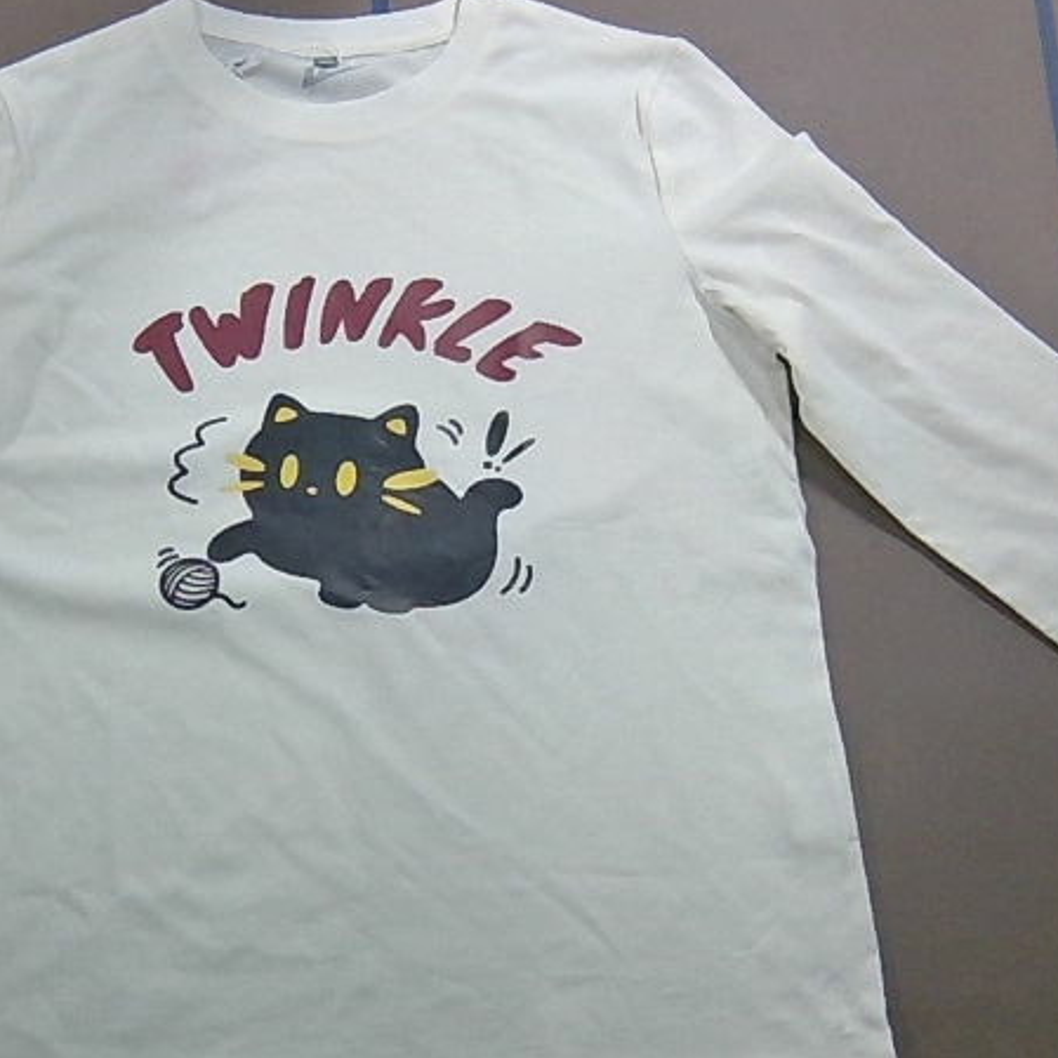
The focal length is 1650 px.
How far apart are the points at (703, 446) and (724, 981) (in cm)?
28.3
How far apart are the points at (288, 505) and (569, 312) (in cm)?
19.2
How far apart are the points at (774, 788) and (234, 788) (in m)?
0.270
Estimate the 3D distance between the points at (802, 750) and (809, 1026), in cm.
13.5
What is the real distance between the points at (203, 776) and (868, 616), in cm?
35.3
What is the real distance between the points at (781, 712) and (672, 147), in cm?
34.7
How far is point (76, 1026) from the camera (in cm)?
78.1
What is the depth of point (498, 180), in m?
0.948
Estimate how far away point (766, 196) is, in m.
0.932
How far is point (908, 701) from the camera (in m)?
0.849
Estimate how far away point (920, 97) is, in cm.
97.8
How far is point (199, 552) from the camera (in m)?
0.866
